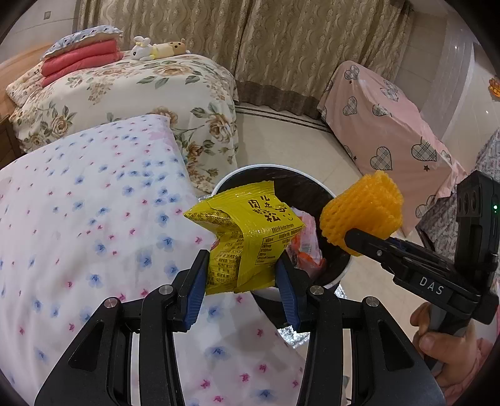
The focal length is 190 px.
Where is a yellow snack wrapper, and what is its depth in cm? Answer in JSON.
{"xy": [254, 226], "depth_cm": 9.5}
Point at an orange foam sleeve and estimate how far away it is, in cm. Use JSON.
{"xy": [370, 206], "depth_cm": 12.9}
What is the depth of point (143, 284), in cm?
13.2
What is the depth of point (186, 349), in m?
0.106
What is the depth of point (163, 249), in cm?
15.6
